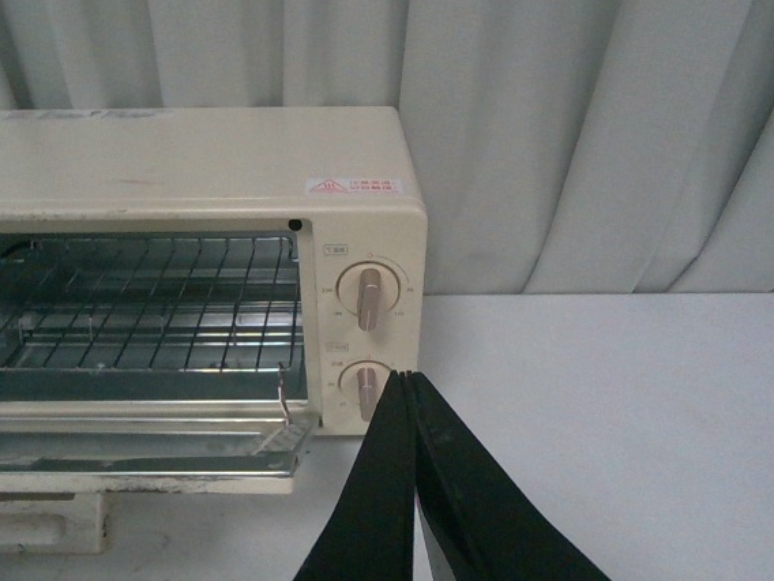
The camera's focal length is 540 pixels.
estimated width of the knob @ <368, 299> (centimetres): 3.7
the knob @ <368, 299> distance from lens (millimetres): 306
